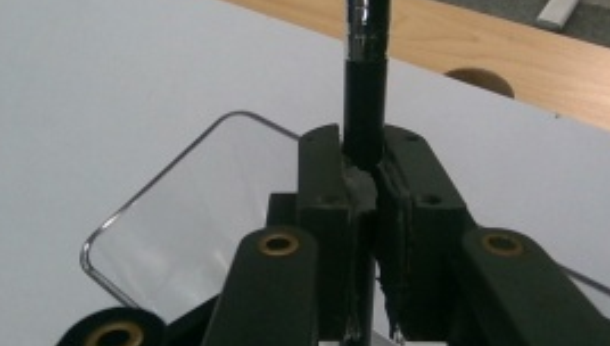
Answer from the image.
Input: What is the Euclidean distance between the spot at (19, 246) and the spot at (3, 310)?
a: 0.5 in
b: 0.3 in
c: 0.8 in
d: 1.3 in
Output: d
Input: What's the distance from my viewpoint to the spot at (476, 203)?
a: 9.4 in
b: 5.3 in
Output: a
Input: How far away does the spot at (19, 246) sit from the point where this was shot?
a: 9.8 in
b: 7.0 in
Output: a
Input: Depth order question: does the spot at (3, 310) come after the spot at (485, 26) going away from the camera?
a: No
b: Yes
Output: a
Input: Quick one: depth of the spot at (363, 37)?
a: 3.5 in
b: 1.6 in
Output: a
